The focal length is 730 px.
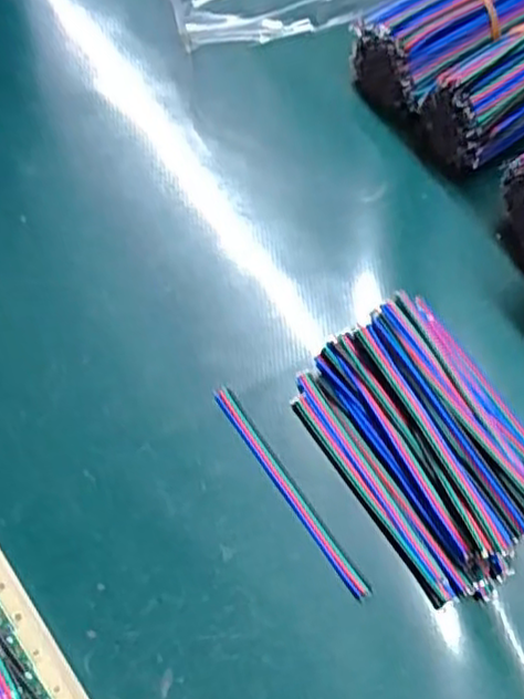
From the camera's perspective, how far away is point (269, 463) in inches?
10.81

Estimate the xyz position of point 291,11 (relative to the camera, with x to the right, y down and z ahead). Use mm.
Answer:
(17, -152, 383)

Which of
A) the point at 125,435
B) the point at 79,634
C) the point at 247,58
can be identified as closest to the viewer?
the point at 79,634

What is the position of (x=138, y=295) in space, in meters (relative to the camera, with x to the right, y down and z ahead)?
(-0.048, -0.018, 0.316)

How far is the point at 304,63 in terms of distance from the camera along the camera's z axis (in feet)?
1.228

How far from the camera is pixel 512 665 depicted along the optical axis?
0.743ft

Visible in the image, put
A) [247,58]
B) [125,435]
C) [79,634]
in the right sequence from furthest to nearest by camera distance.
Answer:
[247,58]
[125,435]
[79,634]

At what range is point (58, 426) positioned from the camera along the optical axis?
288 millimetres

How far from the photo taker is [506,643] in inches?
9.06

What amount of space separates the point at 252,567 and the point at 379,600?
47mm

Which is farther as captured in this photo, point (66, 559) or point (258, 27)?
point (258, 27)

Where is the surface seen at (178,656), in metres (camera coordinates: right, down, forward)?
(-0.029, 0.105, 0.241)

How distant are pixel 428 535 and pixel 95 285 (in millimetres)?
170

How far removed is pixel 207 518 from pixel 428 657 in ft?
0.310

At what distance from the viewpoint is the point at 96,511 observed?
270 mm

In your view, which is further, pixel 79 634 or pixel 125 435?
pixel 125 435

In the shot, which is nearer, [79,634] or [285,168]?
[79,634]

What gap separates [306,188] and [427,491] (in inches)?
9.08

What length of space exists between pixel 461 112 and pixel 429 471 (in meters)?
0.152

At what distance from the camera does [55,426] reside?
28.9 cm

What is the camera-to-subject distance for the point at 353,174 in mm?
418

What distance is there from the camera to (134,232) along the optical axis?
329mm

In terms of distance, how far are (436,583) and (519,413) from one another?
3.09 inches
